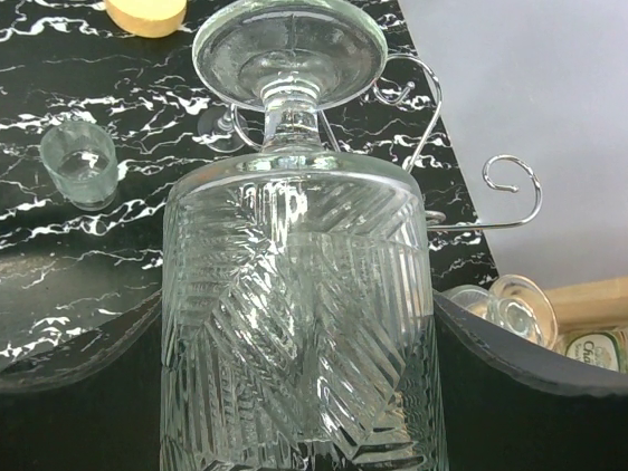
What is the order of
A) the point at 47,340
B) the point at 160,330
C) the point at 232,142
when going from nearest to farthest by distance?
the point at 160,330
the point at 47,340
the point at 232,142

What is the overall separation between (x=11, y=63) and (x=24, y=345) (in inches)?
13.76

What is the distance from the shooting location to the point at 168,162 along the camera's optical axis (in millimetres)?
575

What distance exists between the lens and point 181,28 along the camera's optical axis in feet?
2.069

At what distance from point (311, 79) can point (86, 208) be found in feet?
1.606

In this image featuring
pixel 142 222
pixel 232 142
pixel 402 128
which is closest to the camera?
pixel 142 222

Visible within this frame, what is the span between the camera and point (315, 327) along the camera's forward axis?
0.084 meters

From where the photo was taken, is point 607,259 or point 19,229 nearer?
point 19,229

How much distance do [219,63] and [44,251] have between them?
481 millimetres

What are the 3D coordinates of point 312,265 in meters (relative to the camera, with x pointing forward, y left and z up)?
(0.087, 0.000, -0.006)

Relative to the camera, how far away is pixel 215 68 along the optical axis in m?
0.119

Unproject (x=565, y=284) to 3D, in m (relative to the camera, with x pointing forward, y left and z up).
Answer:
(0.607, -0.349, -0.067)

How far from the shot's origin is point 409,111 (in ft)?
2.434

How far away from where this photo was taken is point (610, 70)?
0.498 metres

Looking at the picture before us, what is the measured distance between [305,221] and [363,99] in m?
0.667

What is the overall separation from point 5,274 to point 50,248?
0.053m

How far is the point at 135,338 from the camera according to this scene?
0.089 metres

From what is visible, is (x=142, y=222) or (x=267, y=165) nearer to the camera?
(x=267, y=165)

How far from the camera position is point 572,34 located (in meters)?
0.527

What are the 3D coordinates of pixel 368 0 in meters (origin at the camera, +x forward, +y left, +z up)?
(0.772, -0.096, 0.419)

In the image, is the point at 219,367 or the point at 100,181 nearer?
the point at 219,367

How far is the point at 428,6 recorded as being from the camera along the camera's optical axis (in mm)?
733

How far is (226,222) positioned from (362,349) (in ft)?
0.124
